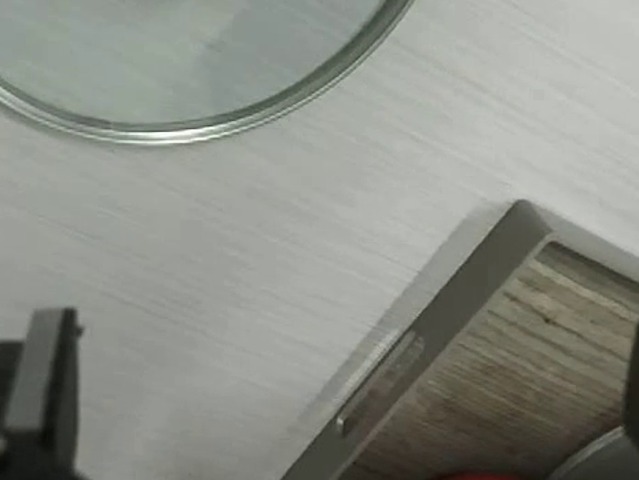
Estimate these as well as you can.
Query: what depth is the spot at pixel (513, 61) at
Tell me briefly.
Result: Relative to the camera, the spot at pixel (513, 61) sits at a depth of 19.7 in.
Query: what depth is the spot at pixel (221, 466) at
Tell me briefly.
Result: Relative to the camera, the spot at pixel (221, 466) sits at a depth of 23.9 in.
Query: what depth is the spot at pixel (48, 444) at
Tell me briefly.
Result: Relative to the camera, the spot at pixel (48, 444) sits at a depth of 4.7 in.
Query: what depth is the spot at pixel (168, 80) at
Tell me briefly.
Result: Relative to the camera, the spot at pixel (168, 80) sits at a depth of 18.1 in.
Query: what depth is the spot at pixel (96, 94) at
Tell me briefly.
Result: Relative to the camera, the spot at pixel (96, 94) sits at a depth of 17.9 in.
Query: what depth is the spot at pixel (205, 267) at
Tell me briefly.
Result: Relative to the camera, the spot at pixel (205, 267) sits at a depth of 20.6 in.
